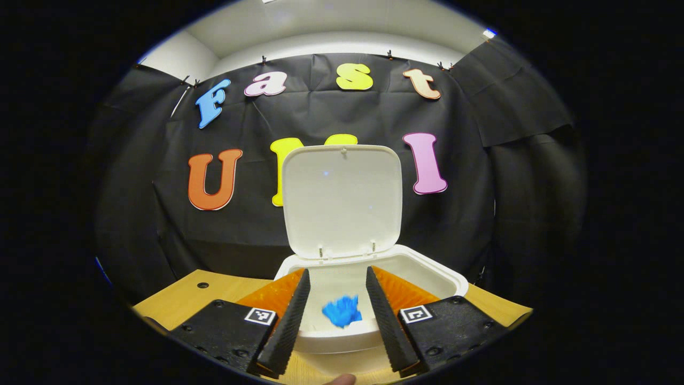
(1) Compare the depth of the lid at <342, 200> and the open garbage bin at <447, 277>; which is closer to the camera?
Solution: open garbage bin
(2) How far does the open garbage bin at <447, 277> sit from the lid at <342, 200>? [cm]
Solution: 17.8
(3) Check the photo: how much farther is point <442, 260> than point <458, 303>? [cm]
Solution: 56.4
(4) Could you work out the distance between point <416, 297> and point <327, 138>? [cm]
Solution: 62.5
(5) Which is closest to the camera between point <416, 297> and point <327, 138>?
Solution: point <416, 297>
(6) How far does point <413, 175> lie from the point of view of this shot? [cm]
Solution: 60.7
